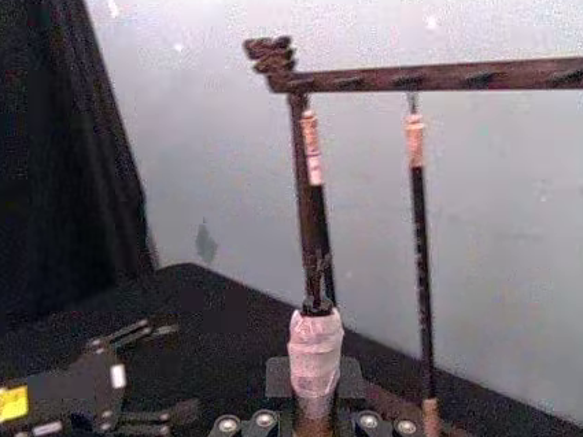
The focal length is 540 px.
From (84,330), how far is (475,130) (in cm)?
62.0

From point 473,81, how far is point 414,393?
0.391 metres

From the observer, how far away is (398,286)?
0.608m

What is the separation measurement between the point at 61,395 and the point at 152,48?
0.576 meters

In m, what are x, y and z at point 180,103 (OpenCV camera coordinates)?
(-0.170, -0.177, 0.822)

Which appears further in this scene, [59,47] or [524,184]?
[59,47]

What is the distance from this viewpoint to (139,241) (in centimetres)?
106.3

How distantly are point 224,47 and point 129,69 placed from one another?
28.4 cm

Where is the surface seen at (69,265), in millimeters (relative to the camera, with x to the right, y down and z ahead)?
(-416, 87, 1008)

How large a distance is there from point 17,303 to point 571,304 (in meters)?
0.872

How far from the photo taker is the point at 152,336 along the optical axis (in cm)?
46.9

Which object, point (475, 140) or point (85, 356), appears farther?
point (475, 140)

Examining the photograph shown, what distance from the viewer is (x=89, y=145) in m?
0.973

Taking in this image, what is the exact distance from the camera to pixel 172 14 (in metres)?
0.755

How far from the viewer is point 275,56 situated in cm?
37.1

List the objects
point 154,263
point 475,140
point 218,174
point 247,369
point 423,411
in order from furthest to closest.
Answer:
point 154,263 → point 218,174 → point 247,369 → point 475,140 → point 423,411

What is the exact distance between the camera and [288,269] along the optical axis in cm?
76.2

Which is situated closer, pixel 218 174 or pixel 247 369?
pixel 247 369

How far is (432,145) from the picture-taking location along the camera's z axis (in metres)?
0.507

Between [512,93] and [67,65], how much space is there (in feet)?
2.552

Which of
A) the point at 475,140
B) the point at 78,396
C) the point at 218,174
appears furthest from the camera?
the point at 218,174

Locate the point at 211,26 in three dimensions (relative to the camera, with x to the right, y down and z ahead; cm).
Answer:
(-10.4, -25.2, 69.8)

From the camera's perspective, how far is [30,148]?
0.929m
